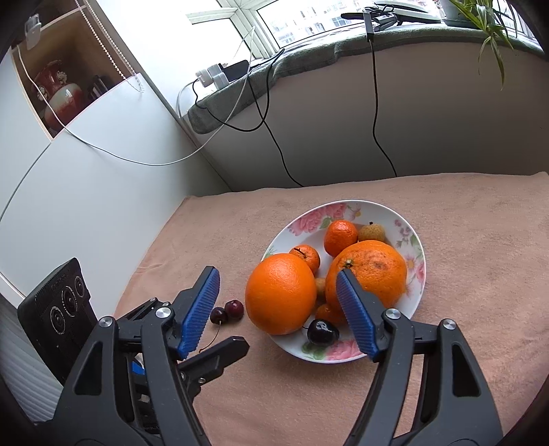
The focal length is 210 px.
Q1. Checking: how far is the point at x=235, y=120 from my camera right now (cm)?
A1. 45.3 cm or so.

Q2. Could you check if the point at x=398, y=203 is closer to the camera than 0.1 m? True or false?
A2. False

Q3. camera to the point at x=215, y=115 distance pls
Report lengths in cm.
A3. It's roughly 45.9 cm from the lens.

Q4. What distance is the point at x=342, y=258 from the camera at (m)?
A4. Estimated at 0.168 m.

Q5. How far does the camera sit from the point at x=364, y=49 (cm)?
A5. It's about 23.7 cm away.

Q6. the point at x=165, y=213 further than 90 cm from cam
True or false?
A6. False

